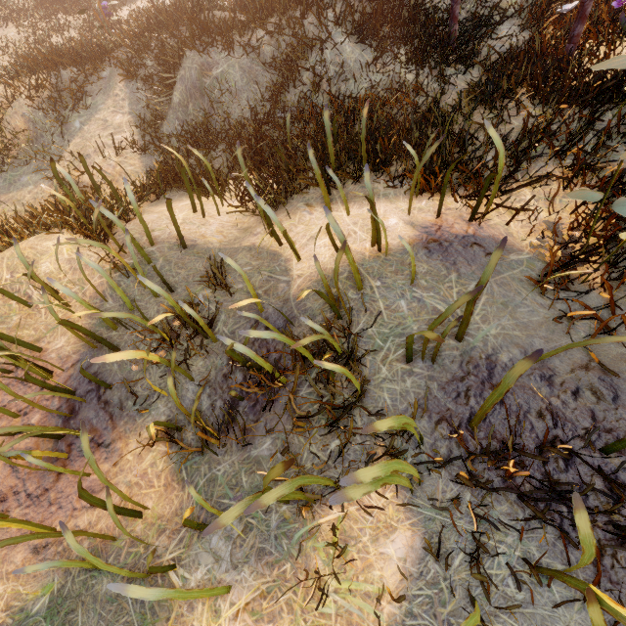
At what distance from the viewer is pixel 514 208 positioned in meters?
3.56

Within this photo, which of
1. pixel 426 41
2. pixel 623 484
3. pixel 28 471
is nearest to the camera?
pixel 623 484

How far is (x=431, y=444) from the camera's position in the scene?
7.78 ft

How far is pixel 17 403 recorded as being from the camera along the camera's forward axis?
3545 mm

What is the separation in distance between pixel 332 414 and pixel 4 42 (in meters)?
16.0

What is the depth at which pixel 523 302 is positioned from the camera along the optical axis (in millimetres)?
3049

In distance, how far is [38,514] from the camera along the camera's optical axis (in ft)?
9.32

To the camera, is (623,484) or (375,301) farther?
(375,301)

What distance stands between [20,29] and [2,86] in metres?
4.83

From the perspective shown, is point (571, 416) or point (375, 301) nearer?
point (571, 416)

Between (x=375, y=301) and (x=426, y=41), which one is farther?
(x=426, y=41)

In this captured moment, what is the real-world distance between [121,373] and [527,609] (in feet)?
12.7

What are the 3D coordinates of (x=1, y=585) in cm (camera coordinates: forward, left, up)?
(252, 251, -219)

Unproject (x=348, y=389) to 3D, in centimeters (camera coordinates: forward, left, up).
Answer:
(281, -32, -69)

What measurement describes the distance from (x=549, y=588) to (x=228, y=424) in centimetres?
257

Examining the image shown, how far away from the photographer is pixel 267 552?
89.0 inches

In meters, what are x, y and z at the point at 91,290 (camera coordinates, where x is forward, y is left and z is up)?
(4.28, 3.03, 0.30)

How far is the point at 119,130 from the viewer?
7301 millimetres

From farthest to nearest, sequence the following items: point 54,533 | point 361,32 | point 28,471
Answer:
1. point 361,32
2. point 28,471
3. point 54,533

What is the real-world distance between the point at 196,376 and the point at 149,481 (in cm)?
102

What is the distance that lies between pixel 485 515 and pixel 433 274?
212 cm

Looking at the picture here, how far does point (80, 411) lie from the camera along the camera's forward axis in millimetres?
3305

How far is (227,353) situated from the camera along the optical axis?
8.76 ft
